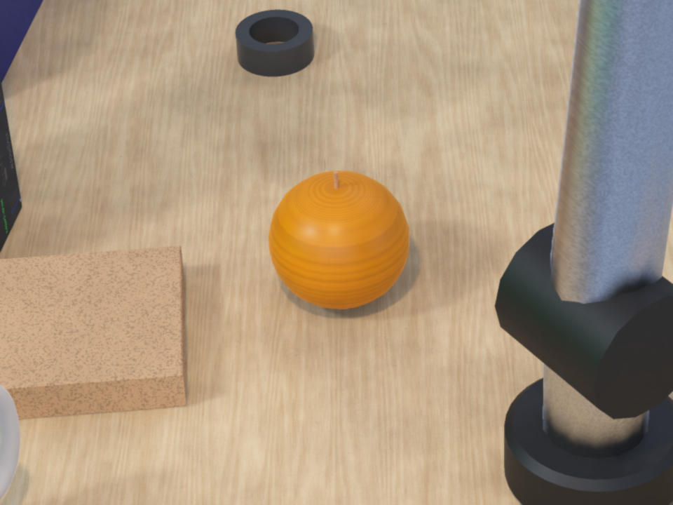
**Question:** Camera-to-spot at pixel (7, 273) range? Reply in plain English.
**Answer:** 1.185 m from the camera.

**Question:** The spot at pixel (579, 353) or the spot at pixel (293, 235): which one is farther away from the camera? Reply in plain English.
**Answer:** The spot at pixel (293, 235) lies farther out.

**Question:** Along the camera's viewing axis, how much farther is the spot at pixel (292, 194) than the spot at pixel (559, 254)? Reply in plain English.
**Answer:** Roughly 0.181 m.

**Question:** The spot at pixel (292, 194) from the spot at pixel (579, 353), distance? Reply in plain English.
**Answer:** Close to 0.240 m.

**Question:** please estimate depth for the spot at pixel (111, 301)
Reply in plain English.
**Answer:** Its depth is about 1.163 m.

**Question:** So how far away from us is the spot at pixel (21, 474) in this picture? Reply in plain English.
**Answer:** It's roughly 1.093 m from the lens.

